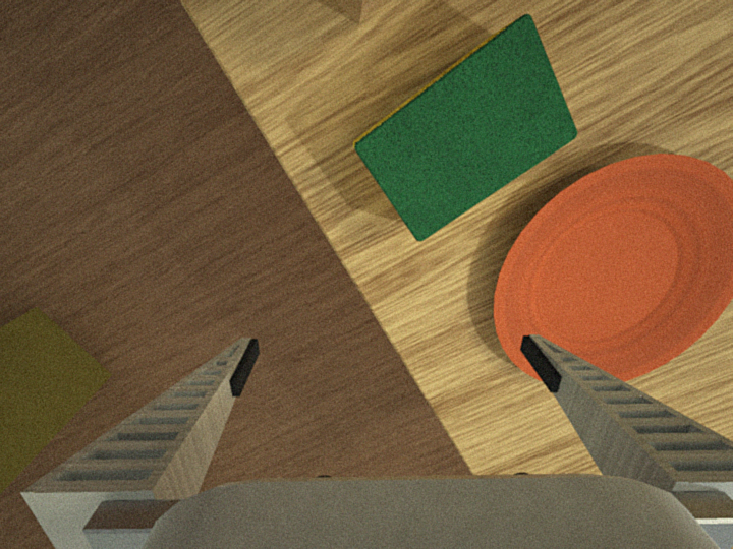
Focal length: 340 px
What left/right and up/down correction puts the point at [574, 65] dead ahead of the jaws (cm)?
11.6cm right, 10.8cm up
For alignment with the plate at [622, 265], what lateral step should the arm take (cm)?
18.3cm right
Would a 5.7cm advance of the TCP along its approach vector fall short of the sponge located at [469, 130]? True or false?
true
How far is the plate beyond where the jaws currently end, along the gripper axis (cm)?
12.5cm
How big is the gap between the gripper tips and the point at [320, 107] (cm)?
15.0cm
I want to know the distance between the gripper fingertips and the point at [556, 468]. Measure in cm.
33.3cm
